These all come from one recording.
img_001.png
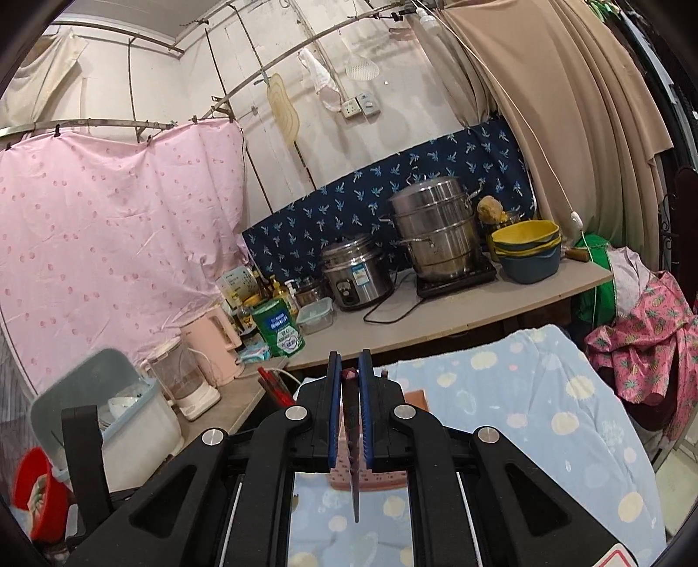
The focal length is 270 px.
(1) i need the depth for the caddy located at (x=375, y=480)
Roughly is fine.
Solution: ~332 mm
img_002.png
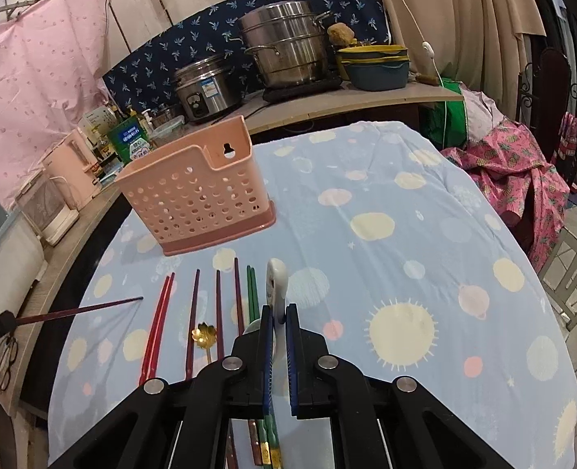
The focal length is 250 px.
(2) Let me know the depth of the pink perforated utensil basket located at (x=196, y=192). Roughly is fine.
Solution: ~296 mm
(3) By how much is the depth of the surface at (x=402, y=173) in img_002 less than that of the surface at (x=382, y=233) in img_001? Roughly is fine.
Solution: 858 mm
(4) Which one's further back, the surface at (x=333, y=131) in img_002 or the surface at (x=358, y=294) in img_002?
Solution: the surface at (x=333, y=131) in img_002
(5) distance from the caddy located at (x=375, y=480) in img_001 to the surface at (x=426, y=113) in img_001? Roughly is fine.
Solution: ~1393 mm
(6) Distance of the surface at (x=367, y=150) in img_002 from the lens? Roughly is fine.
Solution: ~443 mm
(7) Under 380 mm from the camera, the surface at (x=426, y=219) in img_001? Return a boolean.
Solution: false
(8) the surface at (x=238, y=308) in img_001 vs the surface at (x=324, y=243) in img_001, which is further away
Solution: the surface at (x=324, y=243) in img_001
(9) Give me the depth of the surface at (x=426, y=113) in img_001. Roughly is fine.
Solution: ~1057 mm
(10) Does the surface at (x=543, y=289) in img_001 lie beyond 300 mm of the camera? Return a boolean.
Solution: true
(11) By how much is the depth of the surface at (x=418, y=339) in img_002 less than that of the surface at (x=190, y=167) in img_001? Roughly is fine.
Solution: 841 mm
